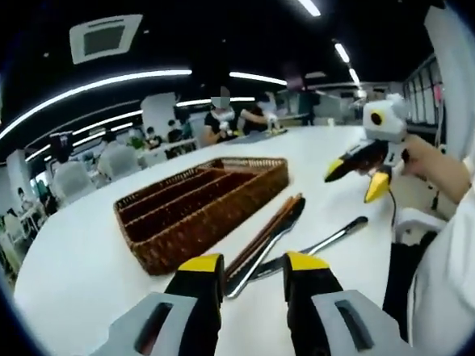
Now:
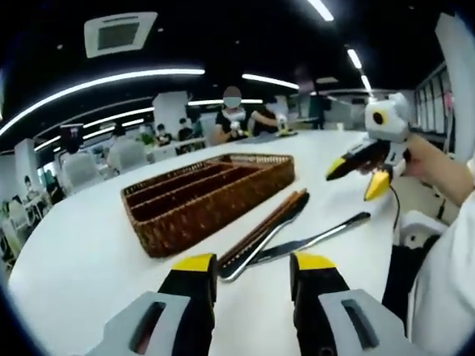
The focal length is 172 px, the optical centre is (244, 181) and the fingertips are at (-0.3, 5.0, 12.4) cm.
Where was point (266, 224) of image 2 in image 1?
[264, 234]
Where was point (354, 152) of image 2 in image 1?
[352, 153]
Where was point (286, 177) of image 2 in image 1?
[280, 181]
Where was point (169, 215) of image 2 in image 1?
[165, 234]
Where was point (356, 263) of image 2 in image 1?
[356, 270]
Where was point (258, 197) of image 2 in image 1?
[254, 204]
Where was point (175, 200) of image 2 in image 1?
[170, 214]
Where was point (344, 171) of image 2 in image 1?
[342, 172]
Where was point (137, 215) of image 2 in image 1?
[132, 233]
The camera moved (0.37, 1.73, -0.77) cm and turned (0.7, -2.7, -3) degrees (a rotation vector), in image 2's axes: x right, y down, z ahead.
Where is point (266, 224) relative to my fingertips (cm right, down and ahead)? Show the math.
In image 1: (264, 234)
Lens distortion: too large to triangulate
Estimated depth ~ 22.5 cm
Right of the camera ~ 2.9 cm
Down from the camera ~ 5.8 cm
Offset = (right, down, depth) - fingertips = (2.9, 5.8, 22.5) - (-0.3, 5.0, 12.4) = (3.2, 0.8, 10.1) cm
Between the fingers? no
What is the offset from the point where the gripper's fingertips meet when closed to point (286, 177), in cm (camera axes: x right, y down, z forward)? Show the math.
In image 1: (280, 181)
Lens distortion: small
With the camera's turn undone = (280, 181) rotated by (-0.7, 2.7, 3) degrees = (288, 185)
Parallax in y = 185 - 177 = 8 px, too small to triangulate
Estimated depth ~ 34.9 cm
Right of the camera ~ 8.7 cm
Down from the camera ~ -1.0 cm
Offset = (right, down, depth) - fingertips = (8.7, -1.0, 34.9) - (-0.3, 5.0, 12.4) = (9.0, -6.0, 22.5) cm
Between the fingers? no
